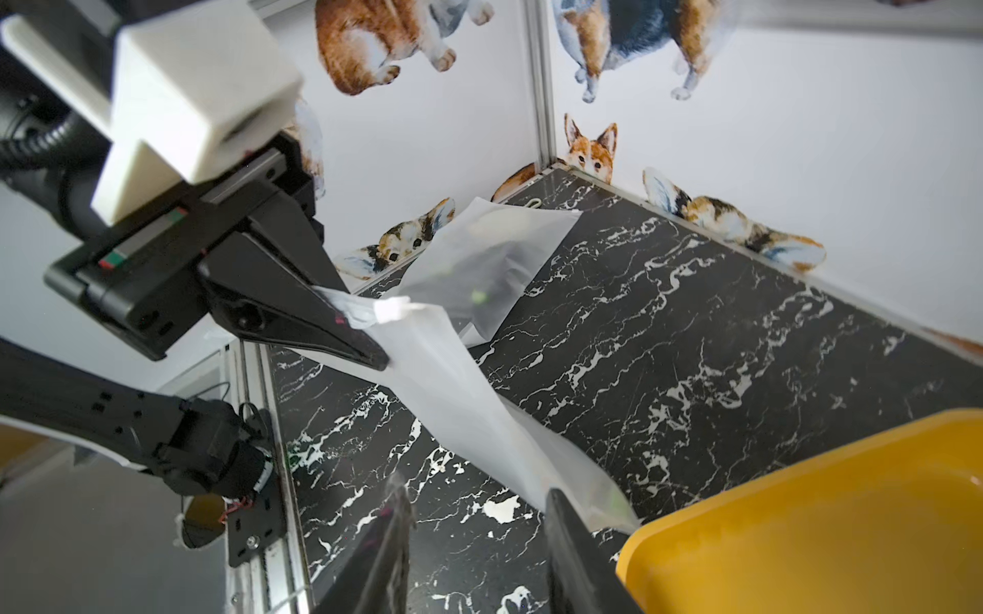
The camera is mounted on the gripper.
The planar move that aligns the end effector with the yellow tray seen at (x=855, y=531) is 324 mm right and 203 mm down.
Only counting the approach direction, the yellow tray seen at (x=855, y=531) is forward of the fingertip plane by 126 mm.
